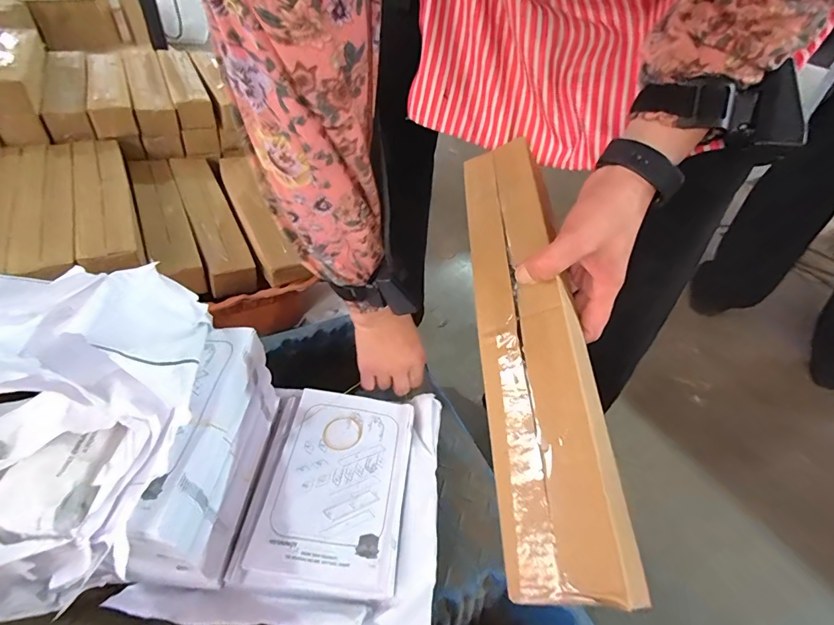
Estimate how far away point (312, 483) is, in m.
0.474
